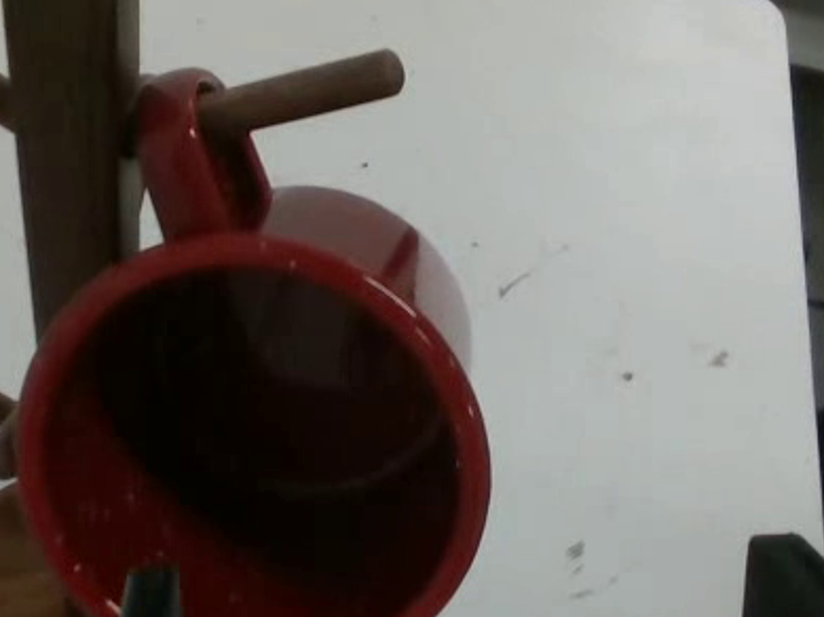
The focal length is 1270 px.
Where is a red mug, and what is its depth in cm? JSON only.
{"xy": [250, 415], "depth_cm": 33.8}
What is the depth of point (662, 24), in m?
0.705
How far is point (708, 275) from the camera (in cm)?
60.8
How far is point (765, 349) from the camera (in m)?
0.587
